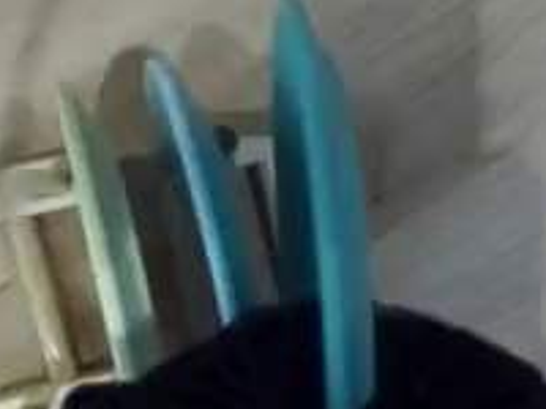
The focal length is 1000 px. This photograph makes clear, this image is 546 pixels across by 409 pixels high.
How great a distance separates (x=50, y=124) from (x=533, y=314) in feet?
0.55

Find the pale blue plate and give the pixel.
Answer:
[192, 189]

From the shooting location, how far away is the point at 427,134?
324mm

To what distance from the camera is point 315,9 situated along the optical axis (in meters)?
0.32

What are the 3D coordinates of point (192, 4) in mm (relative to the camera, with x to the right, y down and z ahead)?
(-25, -63, 318)

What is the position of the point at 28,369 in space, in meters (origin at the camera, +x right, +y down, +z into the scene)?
(-0.077, 0.053, 0.319)

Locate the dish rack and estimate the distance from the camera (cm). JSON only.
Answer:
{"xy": [55, 295], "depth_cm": 31.7}

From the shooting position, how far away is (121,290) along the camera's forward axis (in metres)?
0.22

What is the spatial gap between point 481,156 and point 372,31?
0.05 metres

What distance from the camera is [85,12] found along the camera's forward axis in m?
0.32

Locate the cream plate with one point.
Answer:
[99,224]

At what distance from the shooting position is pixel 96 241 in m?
0.22

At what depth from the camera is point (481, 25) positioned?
1.062 ft

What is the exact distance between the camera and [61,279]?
1.041ft

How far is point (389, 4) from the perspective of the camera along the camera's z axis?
322 millimetres
